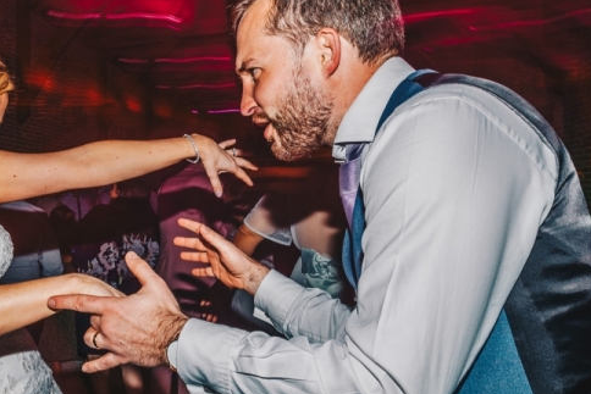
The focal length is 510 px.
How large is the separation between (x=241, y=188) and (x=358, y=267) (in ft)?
8.63

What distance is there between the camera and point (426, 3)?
9.32m

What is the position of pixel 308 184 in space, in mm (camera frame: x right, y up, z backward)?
(47, 60, -2689)

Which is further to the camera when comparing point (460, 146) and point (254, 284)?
point (254, 284)

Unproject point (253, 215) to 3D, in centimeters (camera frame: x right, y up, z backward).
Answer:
(-25, -10, -285)

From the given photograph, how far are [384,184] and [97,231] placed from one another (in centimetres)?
373

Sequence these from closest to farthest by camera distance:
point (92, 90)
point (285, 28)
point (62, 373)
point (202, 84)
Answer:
1. point (285, 28)
2. point (62, 373)
3. point (92, 90)
4. point (202, 84)

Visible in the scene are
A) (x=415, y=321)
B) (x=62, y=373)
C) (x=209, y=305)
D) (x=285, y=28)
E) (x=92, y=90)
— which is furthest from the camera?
(x=92, y=90)

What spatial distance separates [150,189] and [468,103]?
3976 millimetres

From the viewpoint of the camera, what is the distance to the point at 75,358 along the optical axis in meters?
5.22

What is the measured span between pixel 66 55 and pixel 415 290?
913 cm

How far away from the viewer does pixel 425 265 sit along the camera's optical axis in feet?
2.75

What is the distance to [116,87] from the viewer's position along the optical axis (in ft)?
35.3

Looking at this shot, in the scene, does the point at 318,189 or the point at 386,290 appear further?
the point at 318,189

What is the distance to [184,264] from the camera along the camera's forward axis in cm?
370

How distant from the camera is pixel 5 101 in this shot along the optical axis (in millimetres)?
1645

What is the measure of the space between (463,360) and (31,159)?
67.6 inches

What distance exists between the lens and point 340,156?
134 cm

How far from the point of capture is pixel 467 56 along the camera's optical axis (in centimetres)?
1168

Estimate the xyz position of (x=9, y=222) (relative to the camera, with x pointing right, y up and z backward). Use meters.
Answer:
(-2.15, -0.19, -3.52)

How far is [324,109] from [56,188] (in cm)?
120

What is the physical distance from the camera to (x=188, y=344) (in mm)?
962

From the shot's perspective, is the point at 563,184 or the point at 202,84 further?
the point at 202,84
